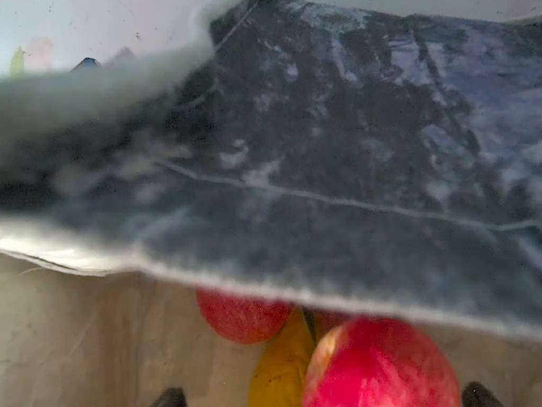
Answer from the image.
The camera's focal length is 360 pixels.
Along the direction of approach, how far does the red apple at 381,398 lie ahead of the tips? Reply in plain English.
About 7 millimetres.

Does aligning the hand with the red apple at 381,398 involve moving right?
Yes

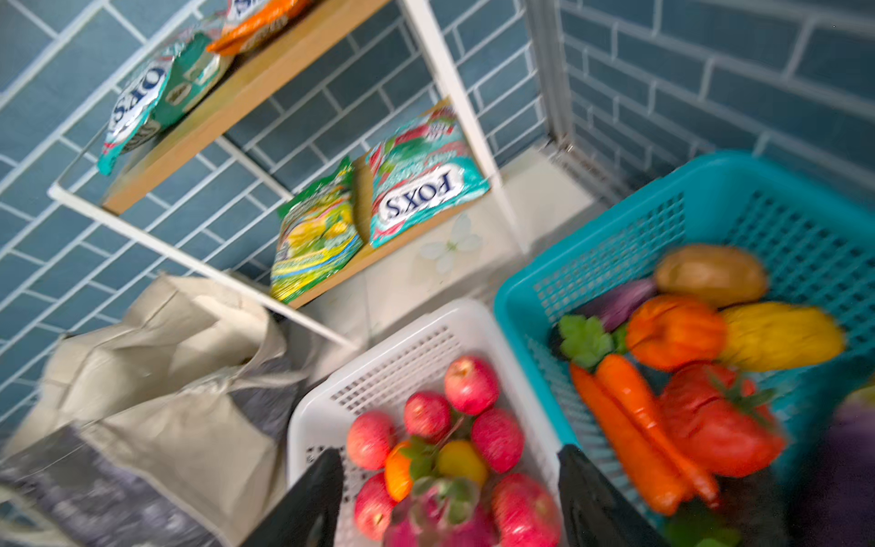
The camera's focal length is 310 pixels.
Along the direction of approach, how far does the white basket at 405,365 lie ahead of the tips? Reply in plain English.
About 228 millimetres.

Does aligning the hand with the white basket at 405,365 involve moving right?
No

